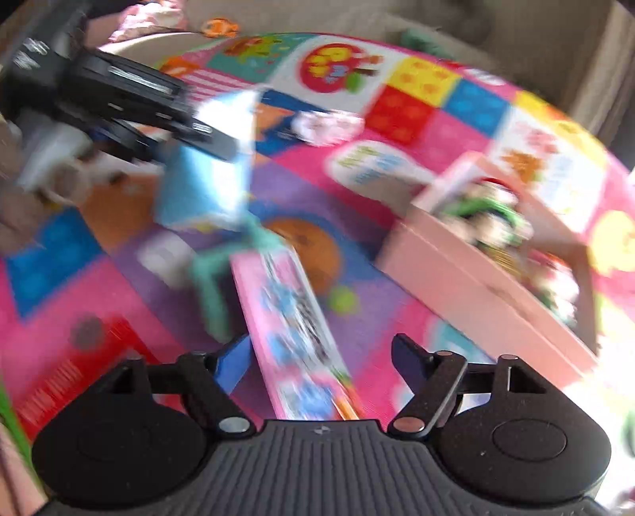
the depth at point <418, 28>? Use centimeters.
Approximately 78.7 centimeters
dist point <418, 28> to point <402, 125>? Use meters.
Approximately 0.800 meters
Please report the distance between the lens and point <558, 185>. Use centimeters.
Approximately 34.3 centimeters
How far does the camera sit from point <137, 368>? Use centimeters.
Approximately 7.1 centimeters
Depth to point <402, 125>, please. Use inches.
Approximately 16.3 inches
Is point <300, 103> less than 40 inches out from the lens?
Yes
